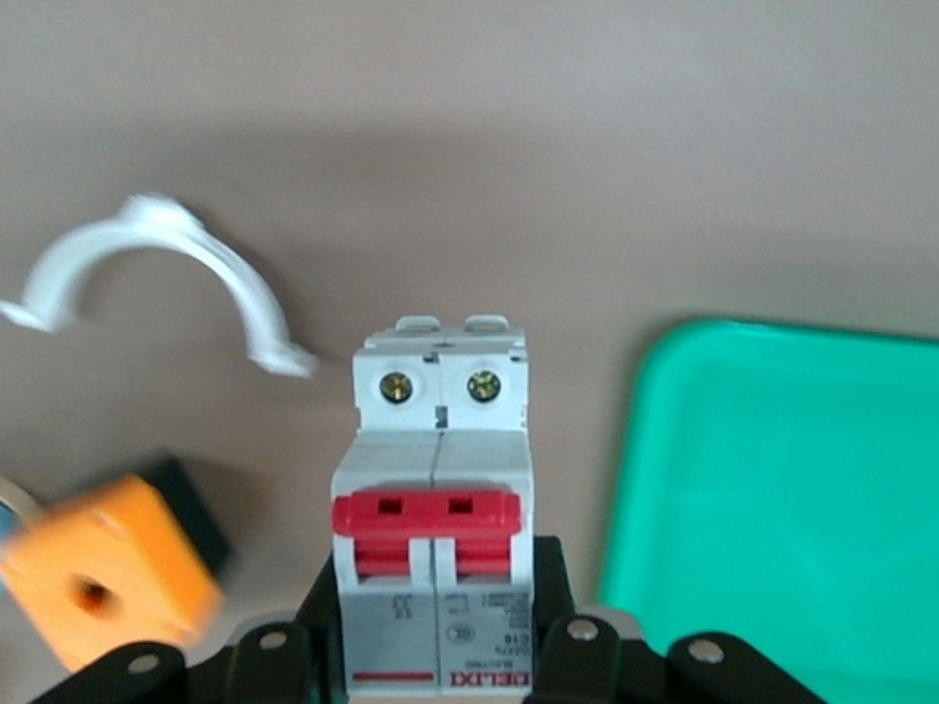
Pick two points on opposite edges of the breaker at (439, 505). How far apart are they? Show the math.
True size ≈ 3.7 cm
Endpoints: (333, 505), (531, 505)
Apparent size = 531 - 333 = 198 px
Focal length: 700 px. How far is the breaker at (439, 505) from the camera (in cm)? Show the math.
Distance = focal length * true size / apparent size = 700 * 3.7 / 198 = 13.1 cm
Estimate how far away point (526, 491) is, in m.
0.133
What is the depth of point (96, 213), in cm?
34.8
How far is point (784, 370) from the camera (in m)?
0.360
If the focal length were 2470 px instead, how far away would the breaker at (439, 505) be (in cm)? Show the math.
Distance = focal length * true size / apparent size = 2470 * 3.7 / 198 = 46.2 cm
